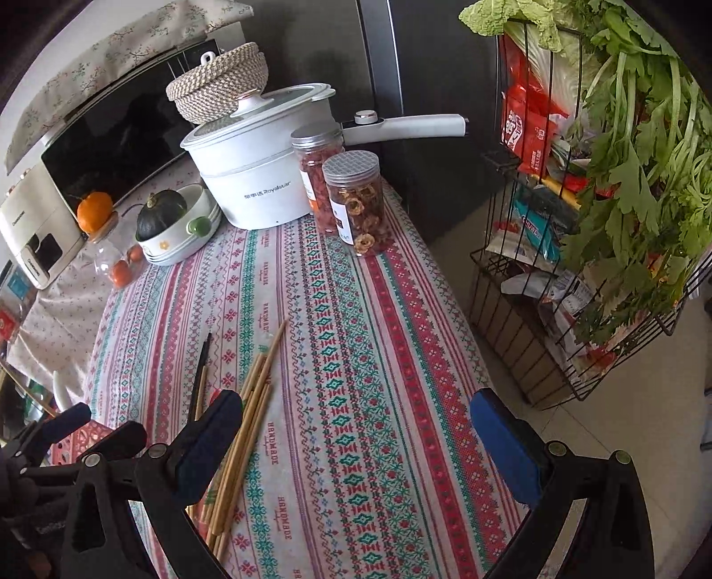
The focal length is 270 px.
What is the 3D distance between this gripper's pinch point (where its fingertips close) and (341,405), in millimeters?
114

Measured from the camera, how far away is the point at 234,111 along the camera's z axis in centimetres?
30.7

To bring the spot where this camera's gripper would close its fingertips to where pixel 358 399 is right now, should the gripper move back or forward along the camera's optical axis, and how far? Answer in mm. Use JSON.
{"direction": "forward", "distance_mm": 104}

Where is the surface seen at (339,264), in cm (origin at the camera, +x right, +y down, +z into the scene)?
(-2.2, -5.9, 32.9)

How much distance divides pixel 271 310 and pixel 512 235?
359mm

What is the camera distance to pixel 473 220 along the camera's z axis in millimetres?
765

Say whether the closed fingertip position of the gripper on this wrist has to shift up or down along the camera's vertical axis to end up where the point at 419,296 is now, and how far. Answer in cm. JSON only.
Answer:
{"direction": "up", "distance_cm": 5.4}

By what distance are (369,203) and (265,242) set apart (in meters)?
0.183

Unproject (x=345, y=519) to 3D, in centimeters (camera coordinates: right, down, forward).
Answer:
(-1.0, 16.4, 17.5)

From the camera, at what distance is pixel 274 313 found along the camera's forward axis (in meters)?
0.303

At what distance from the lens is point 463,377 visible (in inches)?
8.81

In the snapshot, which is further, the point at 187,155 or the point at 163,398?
the point at 187,155

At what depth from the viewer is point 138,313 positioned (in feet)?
1.134

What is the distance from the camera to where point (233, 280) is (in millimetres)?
343

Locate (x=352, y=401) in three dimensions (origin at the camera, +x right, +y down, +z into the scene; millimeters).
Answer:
(-5, 77, 234)

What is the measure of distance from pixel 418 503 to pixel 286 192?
375 millimetres

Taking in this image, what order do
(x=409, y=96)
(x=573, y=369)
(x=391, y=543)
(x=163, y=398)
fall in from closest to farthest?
(x=391, y=543)
(x=163, y=398)
(x=573, y=369)
(x=409, y=96)

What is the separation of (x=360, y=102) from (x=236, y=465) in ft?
2.026

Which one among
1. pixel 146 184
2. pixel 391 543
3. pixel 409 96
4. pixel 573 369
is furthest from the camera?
pixel 146 184

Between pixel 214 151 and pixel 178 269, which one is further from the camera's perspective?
pixel 178 269

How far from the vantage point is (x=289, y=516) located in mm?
179

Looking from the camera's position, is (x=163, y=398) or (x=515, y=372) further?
(x=515, y=372)

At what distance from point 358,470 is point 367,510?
36 millimetres

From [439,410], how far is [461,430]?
1.02 inches

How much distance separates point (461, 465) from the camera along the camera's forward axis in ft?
0.594

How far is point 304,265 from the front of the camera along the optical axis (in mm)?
337

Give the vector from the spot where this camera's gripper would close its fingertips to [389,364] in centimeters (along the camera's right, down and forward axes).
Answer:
(2.8, 1.1, 11.8)
